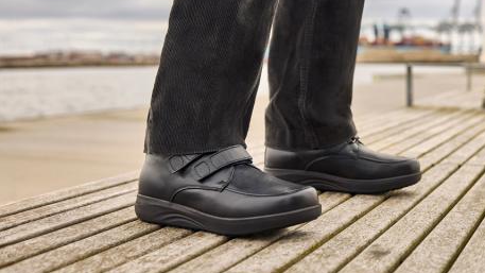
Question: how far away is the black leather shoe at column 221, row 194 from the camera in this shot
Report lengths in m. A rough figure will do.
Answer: About 1.5 m

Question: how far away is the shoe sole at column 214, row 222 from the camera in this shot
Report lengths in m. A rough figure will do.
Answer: About 1.5 m

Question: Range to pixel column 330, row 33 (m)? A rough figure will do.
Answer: About 1.7 m

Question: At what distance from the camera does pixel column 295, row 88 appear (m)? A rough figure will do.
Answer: About 1.7 m

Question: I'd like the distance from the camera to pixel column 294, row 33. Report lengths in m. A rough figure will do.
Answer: About 1.7 m

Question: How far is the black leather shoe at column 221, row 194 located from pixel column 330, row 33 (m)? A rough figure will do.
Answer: About 0.3 m

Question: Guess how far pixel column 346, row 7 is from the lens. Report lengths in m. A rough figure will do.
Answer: About 1.7 m

